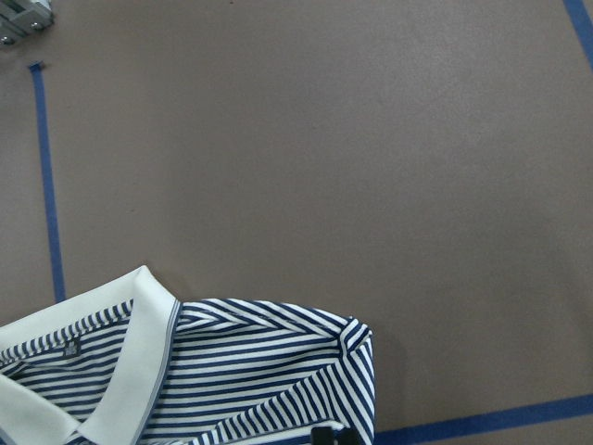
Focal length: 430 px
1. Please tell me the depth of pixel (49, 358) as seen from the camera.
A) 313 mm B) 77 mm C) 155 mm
A) 313 mm
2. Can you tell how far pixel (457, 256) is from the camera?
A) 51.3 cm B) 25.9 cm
B) 25.9 cm
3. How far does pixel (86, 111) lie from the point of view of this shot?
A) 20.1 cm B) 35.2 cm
B) 35.2 cm
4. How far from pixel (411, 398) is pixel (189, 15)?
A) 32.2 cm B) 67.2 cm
A) 32.2 cm
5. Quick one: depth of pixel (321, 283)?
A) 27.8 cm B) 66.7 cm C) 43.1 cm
A) 27.8 cm
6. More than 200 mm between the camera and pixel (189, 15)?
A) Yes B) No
A) Yes
